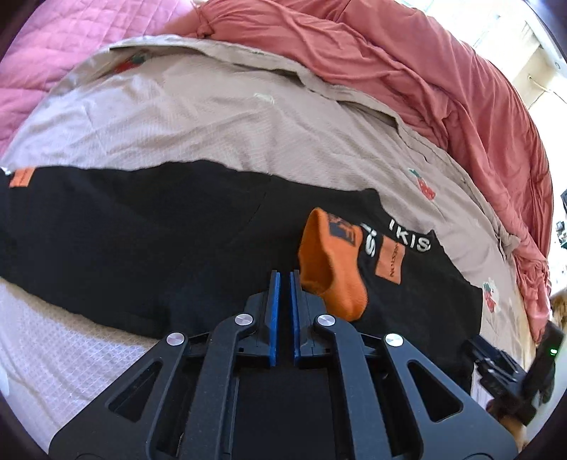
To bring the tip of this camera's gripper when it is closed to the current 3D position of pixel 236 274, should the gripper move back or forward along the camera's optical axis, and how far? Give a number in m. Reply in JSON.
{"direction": "forward", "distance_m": 0.020}

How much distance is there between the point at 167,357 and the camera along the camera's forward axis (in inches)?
2.14

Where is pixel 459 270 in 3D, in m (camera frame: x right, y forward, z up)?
(0.300, 0.276, -0.076)

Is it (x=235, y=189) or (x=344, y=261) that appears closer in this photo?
(x=344, y=261)

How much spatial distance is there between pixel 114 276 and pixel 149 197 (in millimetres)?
71

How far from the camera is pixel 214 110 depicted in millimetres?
238

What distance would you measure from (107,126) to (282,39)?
362 millimetres

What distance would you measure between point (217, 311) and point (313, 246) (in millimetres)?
83

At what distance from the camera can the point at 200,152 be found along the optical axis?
0.20 meters

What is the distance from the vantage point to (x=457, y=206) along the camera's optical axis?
14.58 inches

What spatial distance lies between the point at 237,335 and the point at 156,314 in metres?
0.08

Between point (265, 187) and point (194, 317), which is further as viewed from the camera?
point (265, 187)

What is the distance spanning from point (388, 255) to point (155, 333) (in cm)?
21.9

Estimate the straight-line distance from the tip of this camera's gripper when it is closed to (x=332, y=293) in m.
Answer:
0.03

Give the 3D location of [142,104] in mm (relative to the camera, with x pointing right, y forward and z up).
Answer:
(-179, 203, 156)

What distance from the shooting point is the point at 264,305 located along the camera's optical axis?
0.09m

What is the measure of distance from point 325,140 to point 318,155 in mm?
39

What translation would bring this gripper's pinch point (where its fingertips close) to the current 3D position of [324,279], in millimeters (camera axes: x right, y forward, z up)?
(29, 16, -2)

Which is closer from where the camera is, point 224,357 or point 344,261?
point 224,357

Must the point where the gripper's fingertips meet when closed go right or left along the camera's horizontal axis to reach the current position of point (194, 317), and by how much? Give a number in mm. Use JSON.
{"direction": "left", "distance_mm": 54}

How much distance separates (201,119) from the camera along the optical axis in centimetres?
22.3

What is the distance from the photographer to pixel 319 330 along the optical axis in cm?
7.3

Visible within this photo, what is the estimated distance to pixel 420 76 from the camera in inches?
13.75

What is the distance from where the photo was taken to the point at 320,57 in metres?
0.33

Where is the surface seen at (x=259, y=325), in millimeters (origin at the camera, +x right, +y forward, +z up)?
(-9, 78, -38)

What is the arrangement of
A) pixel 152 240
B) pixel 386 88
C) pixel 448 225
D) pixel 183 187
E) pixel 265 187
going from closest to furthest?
pixel 152 240, pixel 183 187, pixel 265 187, pixel 448 225, pixel 386 88

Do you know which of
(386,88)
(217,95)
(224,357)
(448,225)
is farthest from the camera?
(386,88)
